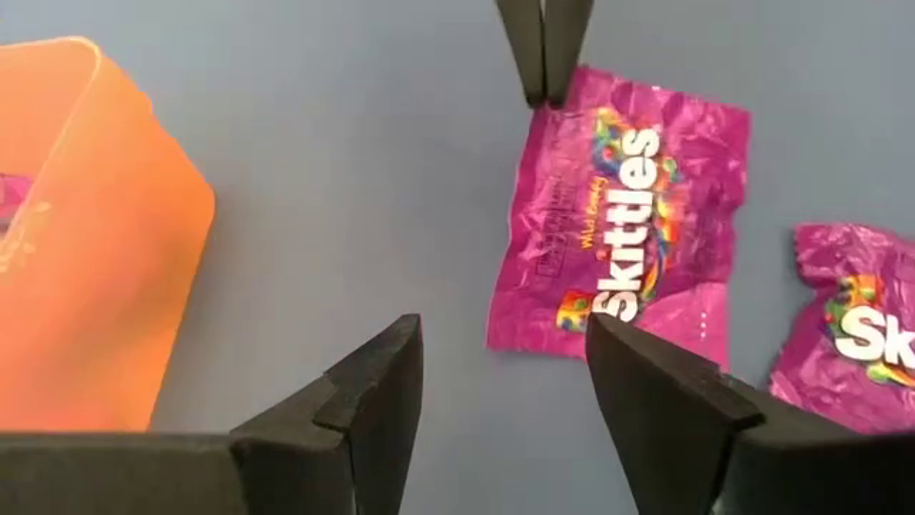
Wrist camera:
[request] To point the jaws dead-on at the magenta packet located at (646, 263), how much should they move horizontally and vertically in the gripper's frame? (in centimeters)
[reply] right: 4.6, up: 0.7
[request] What lateral offset do the fingertips have to make up to be aligned with the orange bin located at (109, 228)? (in centimeters)
[reply] left: 11.4
[request] Determine the axial distance between the fingertips and the orange bin. (in centimeters)
[reply] 3.3
[request] In the gripper frame, how far must I translate up or down so I'm aligned with the orange bin? (in centimeters)
[reply] up: 1.9
